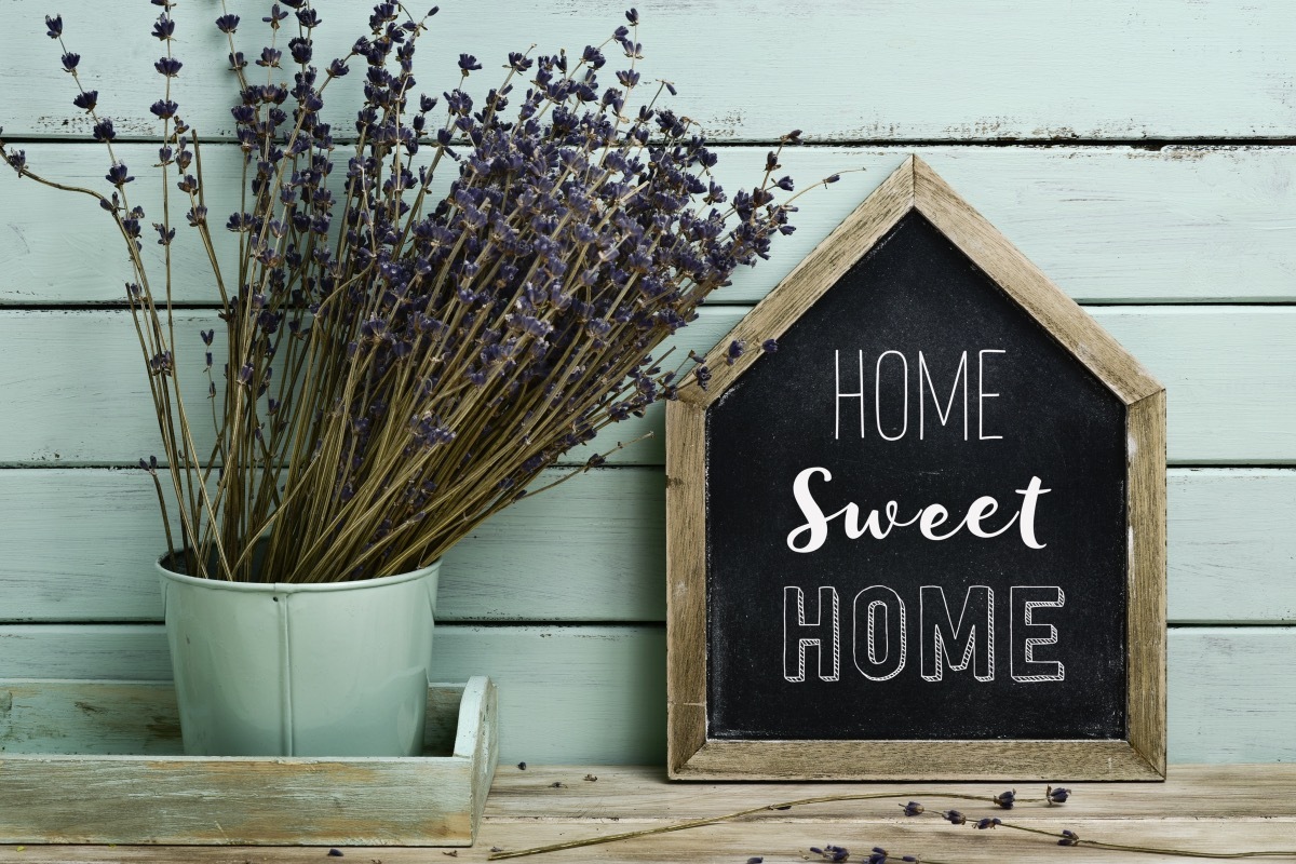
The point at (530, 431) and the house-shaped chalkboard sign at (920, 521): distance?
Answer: 19.9 cm
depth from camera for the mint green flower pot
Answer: 59.7 cm
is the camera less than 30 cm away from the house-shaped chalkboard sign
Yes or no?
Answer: no
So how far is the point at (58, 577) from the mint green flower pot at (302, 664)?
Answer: 17.9 cm
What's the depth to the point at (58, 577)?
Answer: 70.0 cm
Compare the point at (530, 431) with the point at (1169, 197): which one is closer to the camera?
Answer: the point at (530, 431)
